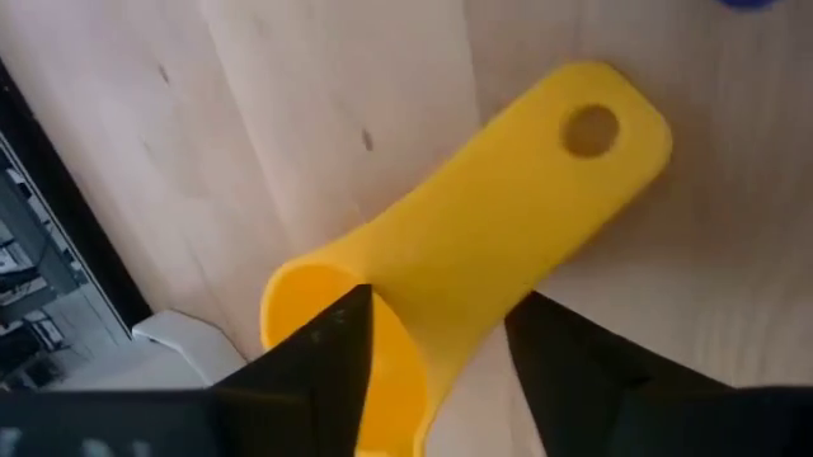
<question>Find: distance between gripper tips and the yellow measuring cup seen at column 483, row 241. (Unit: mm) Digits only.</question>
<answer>28</answer>
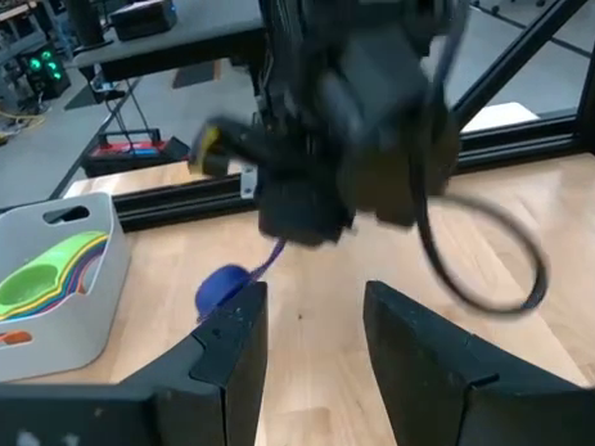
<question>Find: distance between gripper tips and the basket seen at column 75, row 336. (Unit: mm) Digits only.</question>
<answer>319</answer>
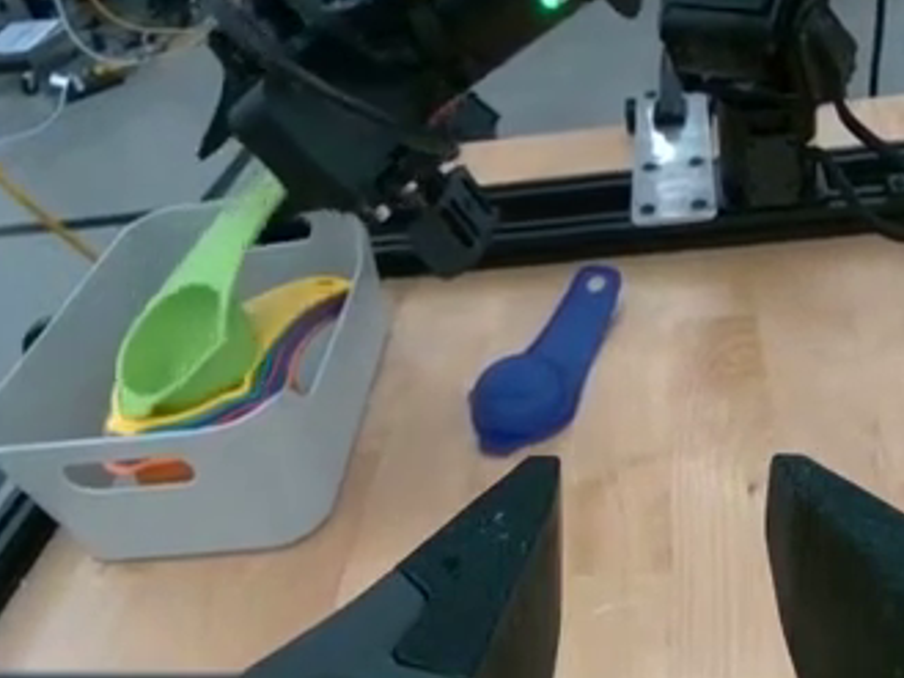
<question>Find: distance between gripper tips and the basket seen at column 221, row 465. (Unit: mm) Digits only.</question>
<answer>293</answer>
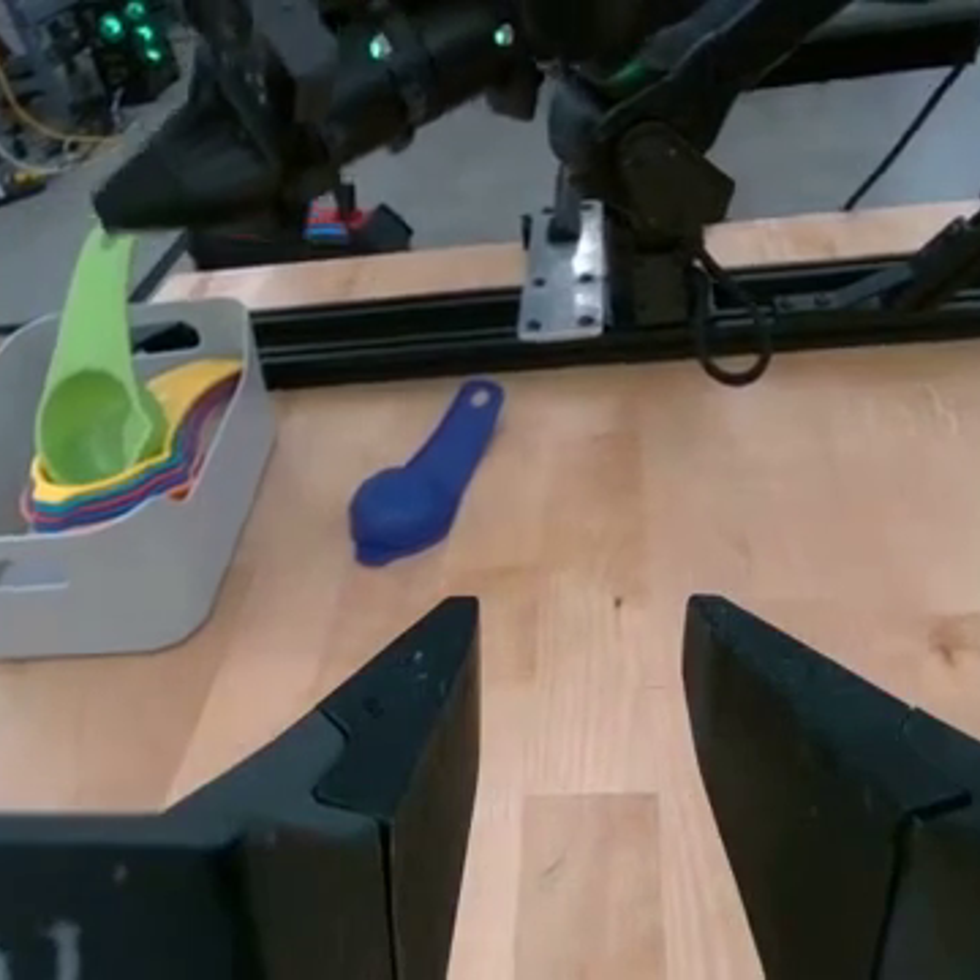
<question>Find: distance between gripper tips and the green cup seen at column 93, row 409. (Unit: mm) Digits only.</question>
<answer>351</answer>
